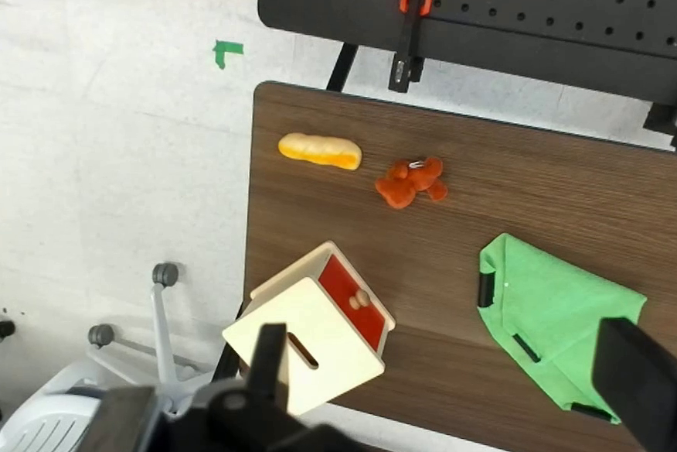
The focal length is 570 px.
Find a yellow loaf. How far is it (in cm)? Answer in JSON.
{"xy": [319, 149], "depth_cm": 67.0}
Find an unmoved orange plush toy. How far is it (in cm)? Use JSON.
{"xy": [412, 176], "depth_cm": 62.8}
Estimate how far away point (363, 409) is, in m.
0.857
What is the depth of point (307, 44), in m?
1.350
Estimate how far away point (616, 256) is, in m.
0.654
